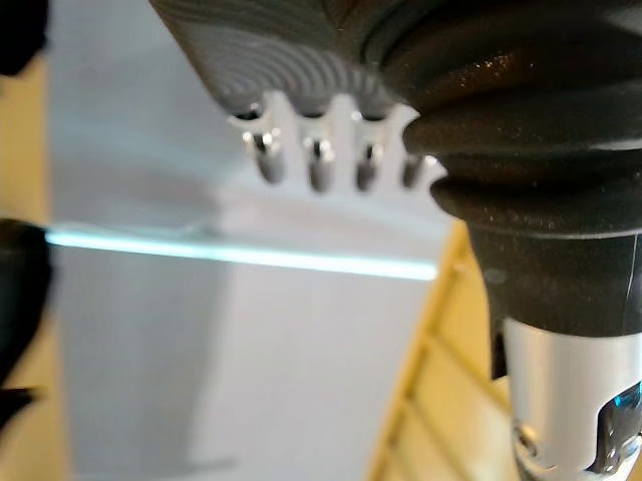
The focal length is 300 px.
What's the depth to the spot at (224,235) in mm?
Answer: 724
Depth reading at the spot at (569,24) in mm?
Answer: 43
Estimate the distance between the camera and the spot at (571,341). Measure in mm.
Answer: 85
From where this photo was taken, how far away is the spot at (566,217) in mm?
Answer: 62
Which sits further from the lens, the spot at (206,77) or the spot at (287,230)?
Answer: spot at (287,230)
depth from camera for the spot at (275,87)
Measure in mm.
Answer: 99
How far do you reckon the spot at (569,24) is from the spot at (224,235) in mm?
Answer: 739
